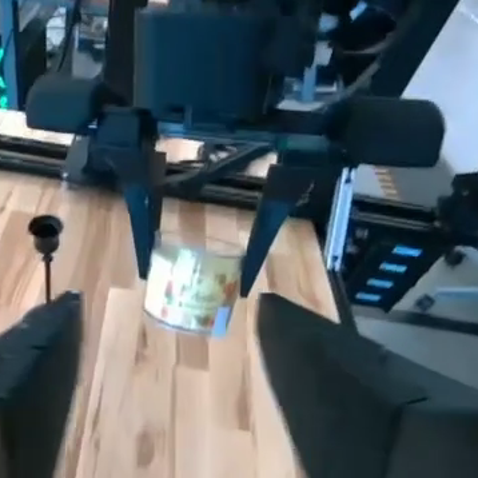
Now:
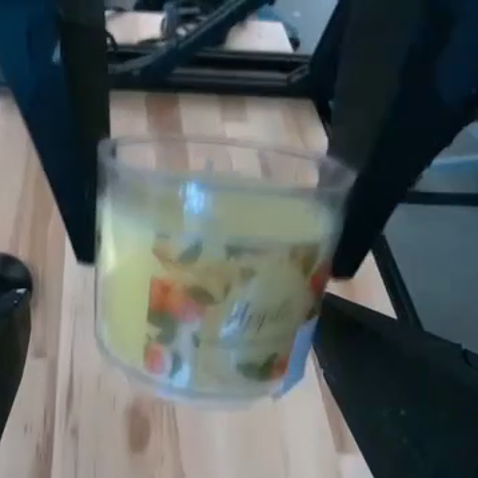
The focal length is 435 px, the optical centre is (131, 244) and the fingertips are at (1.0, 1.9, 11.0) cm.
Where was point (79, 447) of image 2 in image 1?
[99, 457]
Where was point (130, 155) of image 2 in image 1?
[166, 238]
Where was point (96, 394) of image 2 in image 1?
[116, 421]
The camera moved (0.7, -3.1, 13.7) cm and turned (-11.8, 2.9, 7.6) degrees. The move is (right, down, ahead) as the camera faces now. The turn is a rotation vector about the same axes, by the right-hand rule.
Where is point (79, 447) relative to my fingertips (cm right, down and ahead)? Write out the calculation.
Match in image 1: (99, 457)
Lens distortion: small
Without the rotation = (99, 457) rotated by (11.8, -2.9, -7.6) degrees = (101, 359)
Disparity in y = 359 - 447 = -88 px
Pixels from centre = 359 - 244 = 115 px
Depth = (focal length * move down - pixels from centre * move ahead) / disparity = (435 * (-3.1) - 115 * 13.7) / (-88) = (-1348.5 - 1575.5) / (-88) = -2924 / (-88) = 33.2 cm
Right of the camera: about -4.1 cm
Down from the camera: about 15.7 cm
From the fingertips = (right, down, depth) - fingertips = (-4.1, 15.7, 33.2) - (1.0, 1.9, 11.0) = (-5.1, 13.8, 22.2) cm
Would the fingertips close on that exact spot? no
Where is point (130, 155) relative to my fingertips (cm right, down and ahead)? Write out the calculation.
Match in image 1: (166, 238)
Lens distortion: small, but the parallax is too slight for a reliable depth
Depth by eye: about 9.6 cm
Right of the camera = (x - centre x) * depth / focal length = (130 - 131) * 9.6 / 435 = 0.0 cm
Down from the camera = (y - centre y) * depth / focal length = (155 - 244) * 9.6 / 435 = -2.0 cm
From the fingertips = (right, down, depth) - fingertips = (0.0, -2.0, 9.6) - (1.0, 1.9, 11.0) = (-1.0, -3.9, -1.4) cm
Would the fingertips close on that exact spot? no
